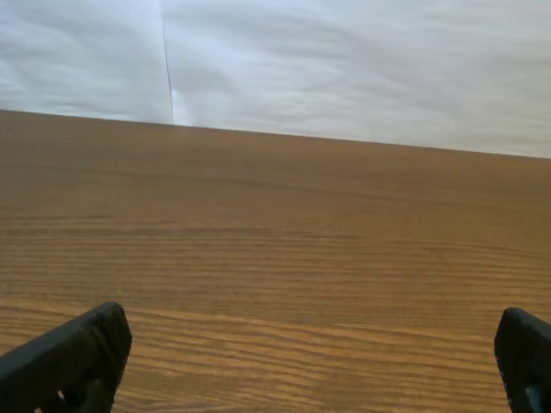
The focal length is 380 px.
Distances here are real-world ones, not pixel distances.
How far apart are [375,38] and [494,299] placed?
1.265 feet

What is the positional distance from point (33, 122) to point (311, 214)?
1.578ft

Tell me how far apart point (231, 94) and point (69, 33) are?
249 millimetres

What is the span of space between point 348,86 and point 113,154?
35.2 cm

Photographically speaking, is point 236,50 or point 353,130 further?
point 353,130

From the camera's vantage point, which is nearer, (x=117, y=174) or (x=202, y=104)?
(x=117, y=174)

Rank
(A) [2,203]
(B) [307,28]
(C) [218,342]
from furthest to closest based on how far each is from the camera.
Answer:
(B) [307,28] > (A) [2,203] > (C) [218,342]

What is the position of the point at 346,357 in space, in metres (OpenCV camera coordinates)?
(0.053, 0.113, 0.277)

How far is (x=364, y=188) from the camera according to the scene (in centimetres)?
48.5

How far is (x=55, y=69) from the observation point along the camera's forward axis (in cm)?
62.3

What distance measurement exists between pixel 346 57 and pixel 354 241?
298mm

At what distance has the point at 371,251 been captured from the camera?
38.0cm

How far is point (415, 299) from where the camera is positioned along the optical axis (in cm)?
32.5

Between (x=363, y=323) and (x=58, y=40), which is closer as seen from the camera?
(x=363, y=323)

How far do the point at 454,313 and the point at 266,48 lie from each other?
0.439 metres

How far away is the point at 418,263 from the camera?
36.5cm

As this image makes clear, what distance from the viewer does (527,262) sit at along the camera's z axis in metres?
0.366

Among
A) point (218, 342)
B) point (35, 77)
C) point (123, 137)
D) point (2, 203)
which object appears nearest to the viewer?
point (218, 342)

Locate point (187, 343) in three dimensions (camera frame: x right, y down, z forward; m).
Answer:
(-0.065, 0.102, 0.287)

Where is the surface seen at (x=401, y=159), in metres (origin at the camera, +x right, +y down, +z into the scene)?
(0.192, -0.071, 0.559)

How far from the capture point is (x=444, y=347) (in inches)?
11.16

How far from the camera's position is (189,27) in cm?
55.9

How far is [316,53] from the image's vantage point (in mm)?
551
